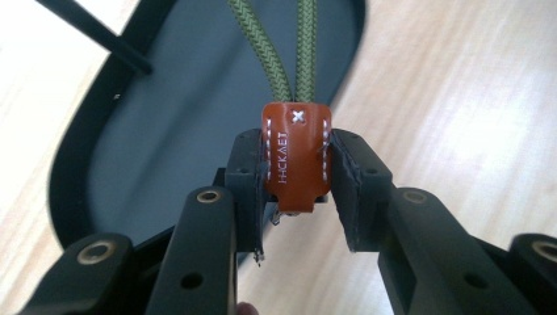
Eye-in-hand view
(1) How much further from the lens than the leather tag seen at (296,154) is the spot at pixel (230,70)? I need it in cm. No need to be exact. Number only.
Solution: 12
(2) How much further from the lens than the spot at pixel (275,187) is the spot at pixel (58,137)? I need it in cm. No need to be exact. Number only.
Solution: 12
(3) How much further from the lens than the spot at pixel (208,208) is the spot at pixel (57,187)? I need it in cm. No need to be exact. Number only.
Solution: 13
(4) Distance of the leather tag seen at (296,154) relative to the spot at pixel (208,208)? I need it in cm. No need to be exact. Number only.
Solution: 4
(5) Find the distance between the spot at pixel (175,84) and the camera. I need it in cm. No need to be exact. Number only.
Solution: 23
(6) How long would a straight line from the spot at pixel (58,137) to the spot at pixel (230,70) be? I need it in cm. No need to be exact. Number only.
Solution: 15
